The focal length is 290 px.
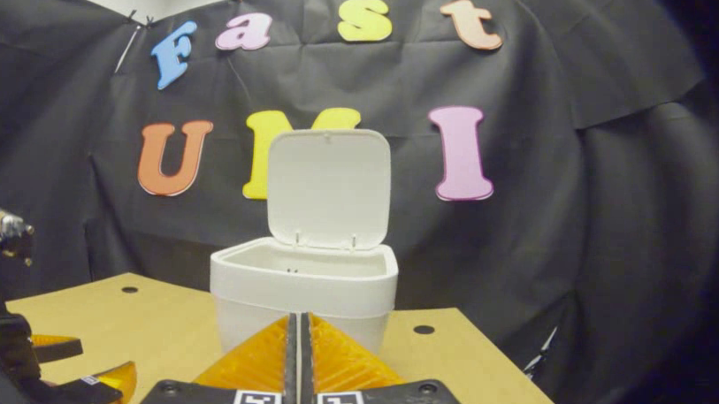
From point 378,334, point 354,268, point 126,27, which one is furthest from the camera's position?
point 126,27

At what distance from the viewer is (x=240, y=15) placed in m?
0.83

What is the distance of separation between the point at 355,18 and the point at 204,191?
2.836 ft

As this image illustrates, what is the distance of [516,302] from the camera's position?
747mm

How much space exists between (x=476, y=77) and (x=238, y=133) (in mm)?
790

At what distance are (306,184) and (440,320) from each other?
0.59 metres

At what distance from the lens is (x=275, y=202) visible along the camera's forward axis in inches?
17.70

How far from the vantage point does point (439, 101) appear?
30.61 inches

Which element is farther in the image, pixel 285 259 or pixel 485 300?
pixel 485 300

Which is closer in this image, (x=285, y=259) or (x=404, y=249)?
(x=285, y=259)

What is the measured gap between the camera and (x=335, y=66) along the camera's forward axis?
811mm

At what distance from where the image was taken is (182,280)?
2.593ft

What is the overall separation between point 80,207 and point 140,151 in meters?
0.39

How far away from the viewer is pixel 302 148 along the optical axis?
1.410 ft

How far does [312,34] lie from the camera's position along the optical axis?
2.682 ft

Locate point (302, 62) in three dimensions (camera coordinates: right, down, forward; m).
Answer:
(-0.169, -0.524, 0.814)

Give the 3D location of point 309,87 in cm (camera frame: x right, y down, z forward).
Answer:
(-14.4, -40.5, 80.7)

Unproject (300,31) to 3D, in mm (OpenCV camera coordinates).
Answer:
(-178, -693, 823)

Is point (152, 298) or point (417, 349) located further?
point (152, 298)

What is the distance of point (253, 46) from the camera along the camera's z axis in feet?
2.71

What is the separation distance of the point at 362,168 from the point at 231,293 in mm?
272

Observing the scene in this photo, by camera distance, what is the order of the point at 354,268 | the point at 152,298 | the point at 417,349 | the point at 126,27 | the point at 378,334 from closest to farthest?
the point at 378,334, the point at 354,268, the point at 417,349, the point at 152,298, the point at 126,27

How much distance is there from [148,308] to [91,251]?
574 millimetres
